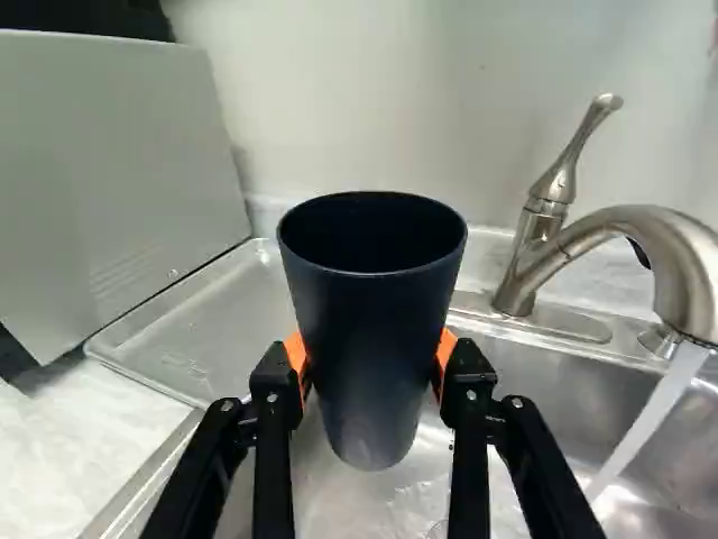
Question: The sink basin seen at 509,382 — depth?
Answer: 378 millimetres

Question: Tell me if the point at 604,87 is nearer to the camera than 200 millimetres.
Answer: Nope

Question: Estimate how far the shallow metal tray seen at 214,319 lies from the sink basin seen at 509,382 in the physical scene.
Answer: 426 millimetres

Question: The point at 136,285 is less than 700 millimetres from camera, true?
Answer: Yep

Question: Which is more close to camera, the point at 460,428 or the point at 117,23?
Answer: The point at 460,428

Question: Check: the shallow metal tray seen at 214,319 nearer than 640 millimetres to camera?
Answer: Yep

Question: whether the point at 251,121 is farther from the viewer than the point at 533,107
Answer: Yep

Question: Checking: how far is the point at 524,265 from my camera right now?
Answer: 325 millimetres

